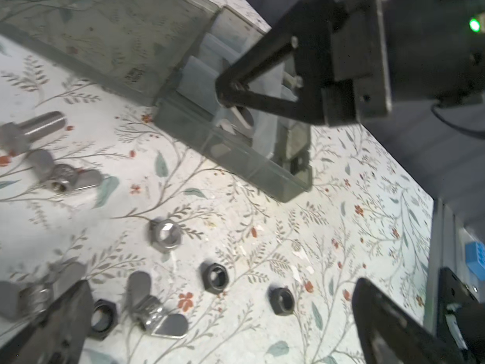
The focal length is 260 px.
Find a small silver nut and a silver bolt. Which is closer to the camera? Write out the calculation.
Small silver nut: at (165, 230), depth ≈ 23.4 cm
Silver bolt: at (15, 136), depth ≈ 20.1 cm
Depths: 20.1 < 23.4
Closer to the camera: silver bolt
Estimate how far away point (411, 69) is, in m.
0.131
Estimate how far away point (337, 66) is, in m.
0.124
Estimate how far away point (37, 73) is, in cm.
26.7
